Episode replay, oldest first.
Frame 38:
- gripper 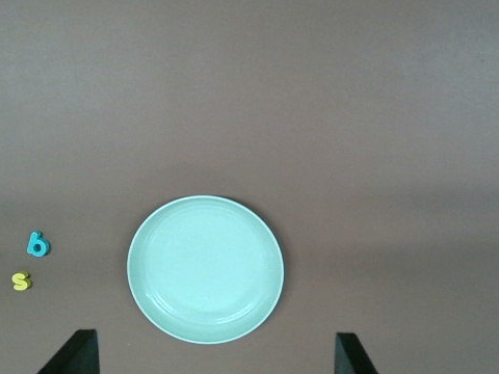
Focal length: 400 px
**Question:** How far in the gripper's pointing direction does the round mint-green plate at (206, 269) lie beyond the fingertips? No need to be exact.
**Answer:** 0.36 m

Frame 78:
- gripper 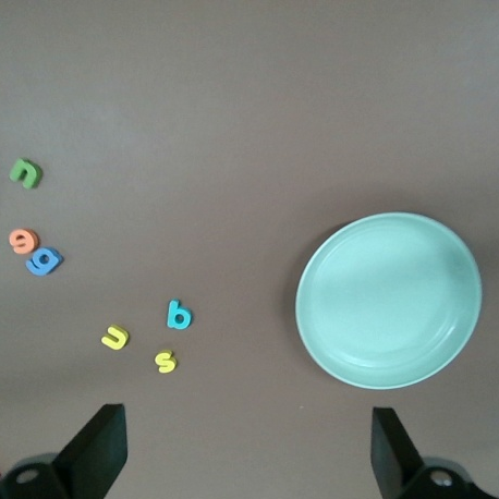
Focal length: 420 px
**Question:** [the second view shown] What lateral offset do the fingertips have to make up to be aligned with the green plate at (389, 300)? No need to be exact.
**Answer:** right 0.13 m

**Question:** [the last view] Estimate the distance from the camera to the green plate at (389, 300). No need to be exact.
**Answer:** 0.47 m

